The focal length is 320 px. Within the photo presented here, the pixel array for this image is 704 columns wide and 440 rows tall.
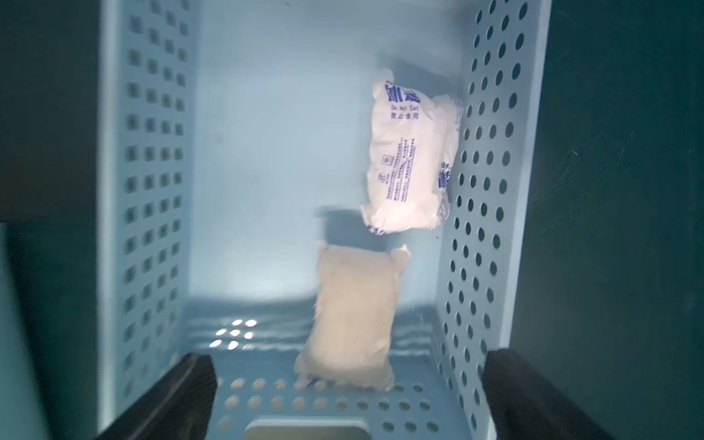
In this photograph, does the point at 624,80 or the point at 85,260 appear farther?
the point at 624,80

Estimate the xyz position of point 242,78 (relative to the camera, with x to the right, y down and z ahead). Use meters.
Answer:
(-0.081, -0.098, 0.223)

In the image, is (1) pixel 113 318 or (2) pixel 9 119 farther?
(2) pixel 9 119

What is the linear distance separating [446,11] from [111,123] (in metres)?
0.231

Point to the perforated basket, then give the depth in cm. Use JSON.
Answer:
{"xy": [147, 174], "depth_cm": 18.0}

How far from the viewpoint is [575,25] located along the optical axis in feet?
0.808

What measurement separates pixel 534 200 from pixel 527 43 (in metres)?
0.127

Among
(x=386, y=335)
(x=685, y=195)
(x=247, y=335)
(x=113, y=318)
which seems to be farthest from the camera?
(x=685, y=195)

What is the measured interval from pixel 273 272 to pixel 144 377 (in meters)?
0.099

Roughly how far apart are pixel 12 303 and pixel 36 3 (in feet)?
0.665

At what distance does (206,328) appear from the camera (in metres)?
0.249

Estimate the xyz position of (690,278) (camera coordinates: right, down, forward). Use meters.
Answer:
(0.297, 0.047, 0.290)

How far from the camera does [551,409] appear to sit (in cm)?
7.4

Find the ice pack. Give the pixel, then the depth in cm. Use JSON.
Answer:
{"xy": [409, 159], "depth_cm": 20.7}

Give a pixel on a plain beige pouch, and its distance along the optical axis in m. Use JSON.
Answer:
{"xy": [351, 319], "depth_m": 0.223}

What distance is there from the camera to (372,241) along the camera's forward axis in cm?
25.3

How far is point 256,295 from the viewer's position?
0.249m

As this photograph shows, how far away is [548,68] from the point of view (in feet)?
0.816

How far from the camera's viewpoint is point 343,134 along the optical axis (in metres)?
0.237

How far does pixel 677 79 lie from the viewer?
26.2 cm
